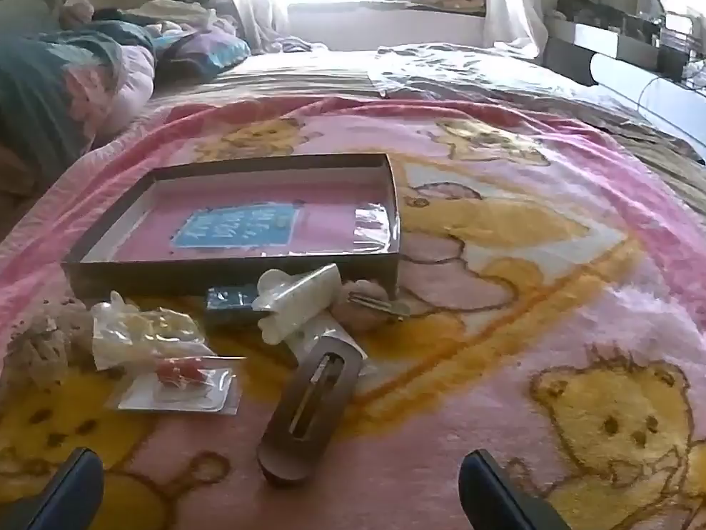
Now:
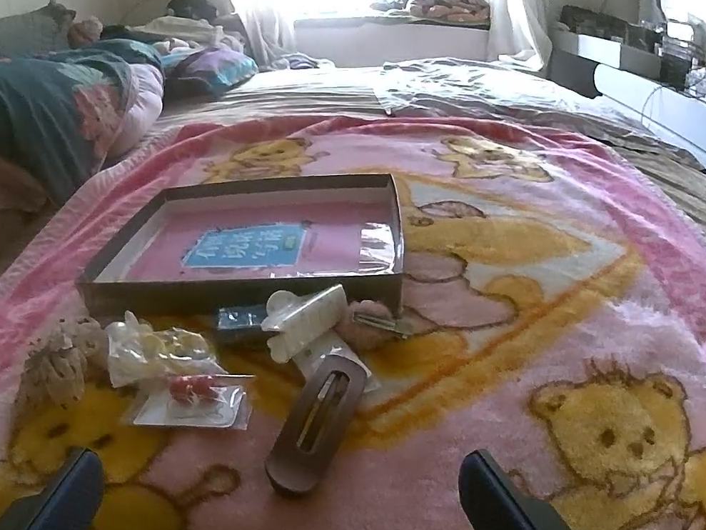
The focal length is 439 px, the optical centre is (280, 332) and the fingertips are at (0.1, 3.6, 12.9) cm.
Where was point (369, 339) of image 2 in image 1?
[364, 321]
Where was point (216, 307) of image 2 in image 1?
[206, 287]
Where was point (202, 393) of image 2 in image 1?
[190, 376]
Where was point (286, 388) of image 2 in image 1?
[278, 371]
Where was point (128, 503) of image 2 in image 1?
[112, 493]
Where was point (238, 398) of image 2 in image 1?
[228, 381]
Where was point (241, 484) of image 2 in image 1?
[230, 472]
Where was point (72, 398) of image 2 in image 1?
[55, 382]
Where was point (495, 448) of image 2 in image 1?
[496, 438]
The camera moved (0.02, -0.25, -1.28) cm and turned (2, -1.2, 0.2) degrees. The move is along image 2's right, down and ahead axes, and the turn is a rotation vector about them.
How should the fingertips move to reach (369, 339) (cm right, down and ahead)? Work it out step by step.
Same point in image 1: (364, 321)
Lens distortion: small
With the camera's turn undone = (364, 321) rotated by (-2, 1.2, -0.2) degrees = (374, 336)
Parallax in x = 374 − 369 = 5 px, too small to triangulate
Depth ≈ 31.1 cm
Right of the camera = (x − centre x) × depth ÷ focal length = (369 − 280) × 31.1 ÷ 439 = 6.3 cm
Down from the camera = (y − centre y) × depth ÷ focal length = (339 − 332) × 31.1 ÷ 439 = 0.5 cm
Offset = (right, down, depth) − fingertips = (6.3, 0.5, 31.1) − (0.1, 3.6, 12.9) = (6.2, -3.1, 18.2) cm
If I closed now, would that point be between the fingertips? no
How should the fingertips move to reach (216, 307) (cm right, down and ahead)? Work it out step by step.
Same point in image 1: (206, 287)
Lens distortion: small
With the camera's turn undone = (206, 287) rotated by (-2, 1.2, -0.2) degrees = (215, 303)
Parallax in y = 303 − 307 = -4 px, too small to triangulate
Depth ≈ 37.0 cm
Right of the camera = (x − centre x) × depth ÷ focal length = (216 − 280) × 37.0 ÷ 439 = -5.4 cm
Down from the camera = (y − centre y) × depth ÷ focal length = (307 − 332) × 37.0 ÷ 439 = -2.1 cm
Offset = (right, down, depth) − fingertips = (-5.4, -2.1, 37.0) − (0.1, 3.6, 12.9) = (-5.5, -5.7, 24.1) cm
If I closed now, would that point be between the fingertips? no
